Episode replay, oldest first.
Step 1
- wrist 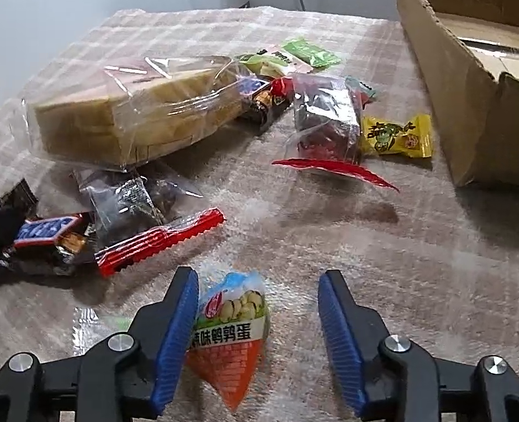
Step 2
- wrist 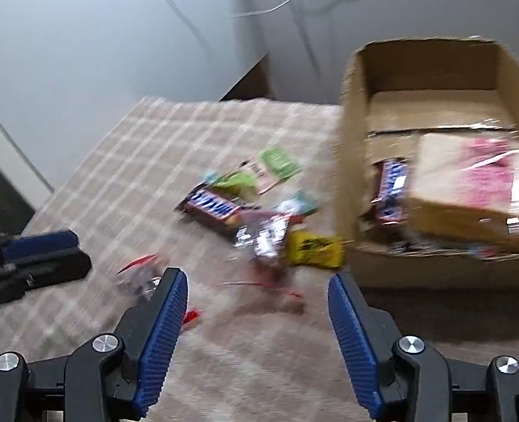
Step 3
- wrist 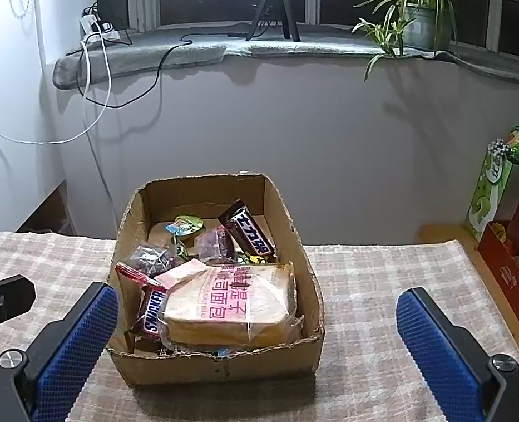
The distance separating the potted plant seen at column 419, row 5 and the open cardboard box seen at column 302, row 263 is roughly 57.3 centimeters.
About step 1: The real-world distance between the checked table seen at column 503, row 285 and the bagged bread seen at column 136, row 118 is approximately 16.2 centimeters.
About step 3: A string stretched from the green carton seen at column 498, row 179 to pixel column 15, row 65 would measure 112.8 centimeters.
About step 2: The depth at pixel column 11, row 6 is 31.6 centimeters.
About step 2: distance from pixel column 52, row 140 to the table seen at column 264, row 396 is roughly 45.3 centimeters
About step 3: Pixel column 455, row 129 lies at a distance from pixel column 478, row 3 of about 101.3 centimeters.
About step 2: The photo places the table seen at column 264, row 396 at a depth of 19.2 centimeters.
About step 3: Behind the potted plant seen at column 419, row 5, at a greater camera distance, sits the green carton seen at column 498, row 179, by 14.1 centimeters.
